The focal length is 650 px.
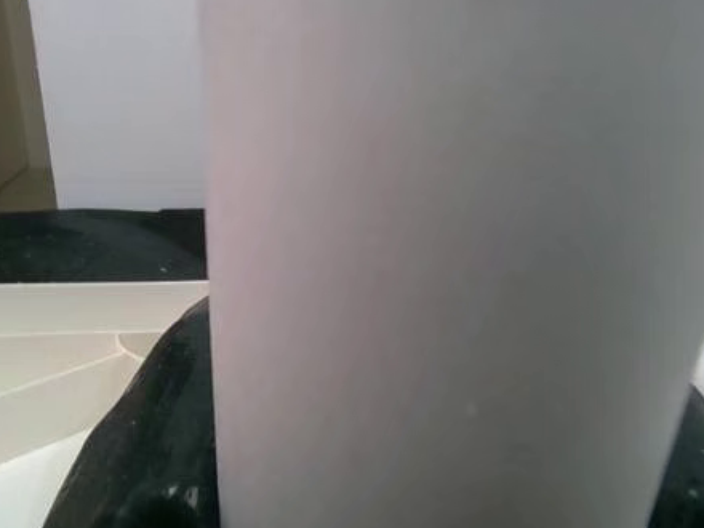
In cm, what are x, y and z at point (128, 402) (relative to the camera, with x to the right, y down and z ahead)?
(-2.4, 1.4, 6.8)

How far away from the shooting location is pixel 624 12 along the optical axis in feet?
0.14

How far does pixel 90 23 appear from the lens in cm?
42.9

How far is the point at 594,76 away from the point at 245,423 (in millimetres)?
39

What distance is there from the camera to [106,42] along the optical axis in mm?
434

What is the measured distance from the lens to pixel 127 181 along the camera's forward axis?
0.46 m

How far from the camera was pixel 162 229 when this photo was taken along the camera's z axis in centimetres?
49.7

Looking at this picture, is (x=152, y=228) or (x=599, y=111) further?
(x=152, y=228)

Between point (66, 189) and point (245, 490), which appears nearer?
point (245, 490)

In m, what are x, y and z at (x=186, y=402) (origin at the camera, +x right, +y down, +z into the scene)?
(-0.017, 0.014, 0.065)

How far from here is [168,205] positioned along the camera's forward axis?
471mm

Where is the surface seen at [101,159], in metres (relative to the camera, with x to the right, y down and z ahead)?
(-0.181, -0.076, 0.457)

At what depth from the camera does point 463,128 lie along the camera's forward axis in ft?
0.15

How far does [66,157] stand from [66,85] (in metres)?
0.05

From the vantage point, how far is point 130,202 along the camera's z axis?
469 mm

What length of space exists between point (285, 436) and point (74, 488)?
22mm

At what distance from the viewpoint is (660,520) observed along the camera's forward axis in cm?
6.3

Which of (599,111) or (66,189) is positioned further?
(66,189)
